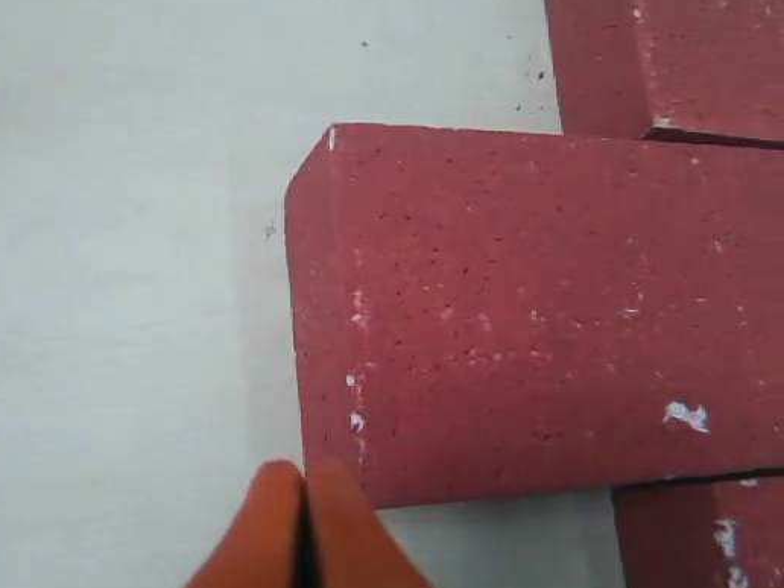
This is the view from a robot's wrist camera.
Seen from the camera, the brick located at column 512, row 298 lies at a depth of 9 inches.
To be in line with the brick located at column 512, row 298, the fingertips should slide 3 inches right.
